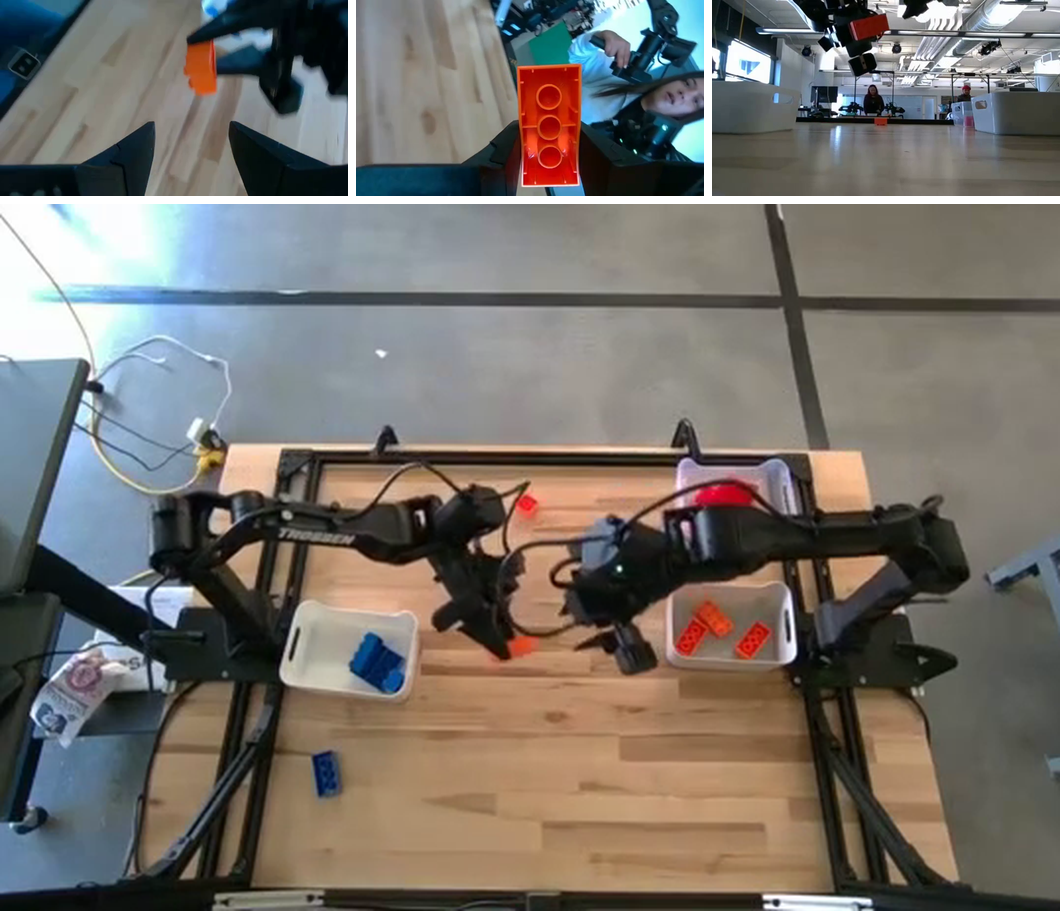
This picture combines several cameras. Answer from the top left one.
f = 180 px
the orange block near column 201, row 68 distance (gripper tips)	0.055 m
